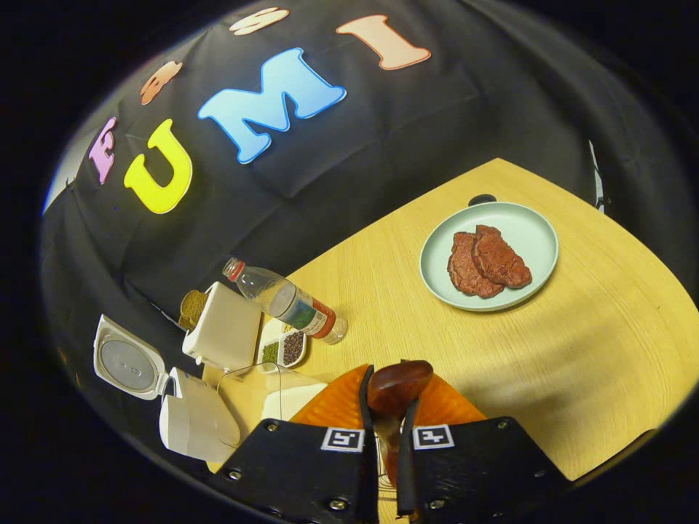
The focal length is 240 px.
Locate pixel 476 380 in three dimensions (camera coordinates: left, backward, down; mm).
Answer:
(-133, -198, 149)

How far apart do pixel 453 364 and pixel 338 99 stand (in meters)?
0.667

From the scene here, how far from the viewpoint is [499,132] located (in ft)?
1.501

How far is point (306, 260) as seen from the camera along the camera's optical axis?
2.421 ft

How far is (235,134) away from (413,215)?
0.550 meters

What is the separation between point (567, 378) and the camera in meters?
0.126

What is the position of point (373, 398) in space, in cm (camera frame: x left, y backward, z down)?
(-0.9, -8.9, 7.0)

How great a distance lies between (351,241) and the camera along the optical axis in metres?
0.580

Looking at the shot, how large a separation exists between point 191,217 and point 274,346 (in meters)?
0.547

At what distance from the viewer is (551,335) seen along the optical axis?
0.170m

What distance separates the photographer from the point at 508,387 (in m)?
0.168

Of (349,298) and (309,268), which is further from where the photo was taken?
(309,268)

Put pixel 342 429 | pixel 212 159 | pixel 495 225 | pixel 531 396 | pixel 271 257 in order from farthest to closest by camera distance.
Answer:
1. pixel 271 257
2. pixel 212 159
3. pixel 495 225
4. pixel 531 396
5. pixel 342 429

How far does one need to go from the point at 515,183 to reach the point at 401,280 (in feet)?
1.045

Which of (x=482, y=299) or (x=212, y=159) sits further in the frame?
(x=212, y=159)

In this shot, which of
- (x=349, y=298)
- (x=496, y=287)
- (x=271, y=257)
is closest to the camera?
(x=496, y=287)

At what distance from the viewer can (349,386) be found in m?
0.109

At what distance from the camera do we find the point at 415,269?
37.7 cm

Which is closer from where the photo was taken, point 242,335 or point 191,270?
point 242,335

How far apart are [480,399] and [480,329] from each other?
3.83 inches

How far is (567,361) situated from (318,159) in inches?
26.22

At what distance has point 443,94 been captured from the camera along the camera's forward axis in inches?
16.74

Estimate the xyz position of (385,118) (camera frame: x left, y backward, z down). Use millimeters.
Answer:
(-74, -485, -413)
